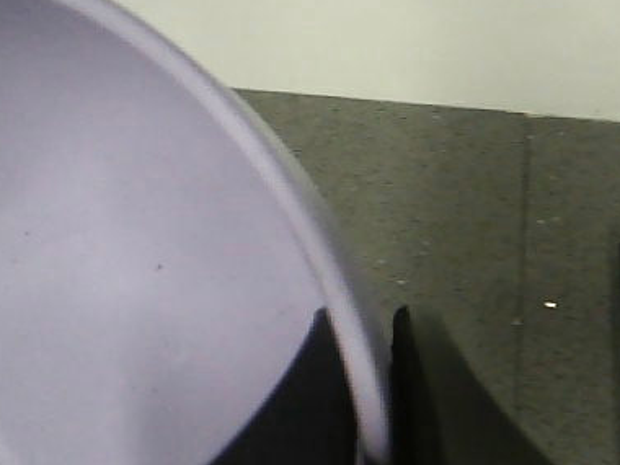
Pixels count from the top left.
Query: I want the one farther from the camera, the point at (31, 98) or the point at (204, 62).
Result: The point at (204, 62).
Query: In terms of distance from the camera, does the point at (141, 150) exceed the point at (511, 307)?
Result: Nope.
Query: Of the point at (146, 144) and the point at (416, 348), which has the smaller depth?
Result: The point at (416, 348).
